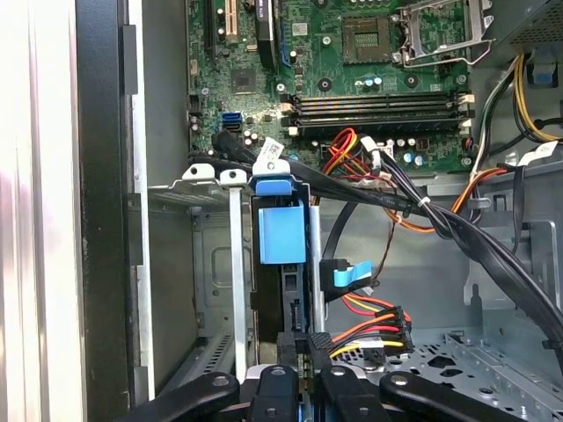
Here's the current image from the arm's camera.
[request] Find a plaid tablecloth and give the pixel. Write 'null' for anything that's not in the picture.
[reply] null
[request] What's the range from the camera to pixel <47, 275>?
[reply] About 328 mm.
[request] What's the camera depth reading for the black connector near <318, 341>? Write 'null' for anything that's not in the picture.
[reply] Maybe 142 mm.
